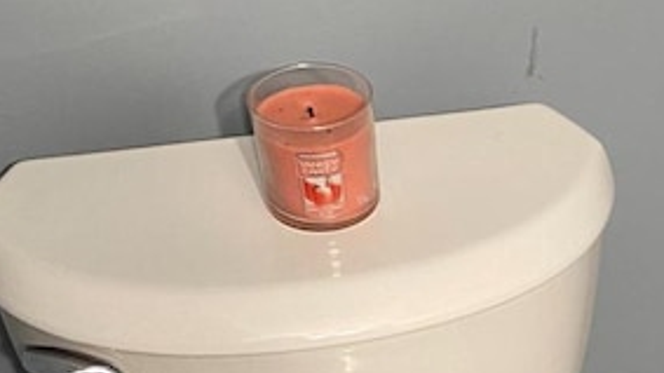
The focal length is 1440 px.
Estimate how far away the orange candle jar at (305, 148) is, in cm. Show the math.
Endpoints: (315, 64), (315, 232)
Physical span ≈ 11.9 cm
Span in pixels = 232 − 64 = 168 px
Depth = focal length × physical span ÷ span in pixels = 1440 × 11.9 ÷ 168 = 102.0 cm
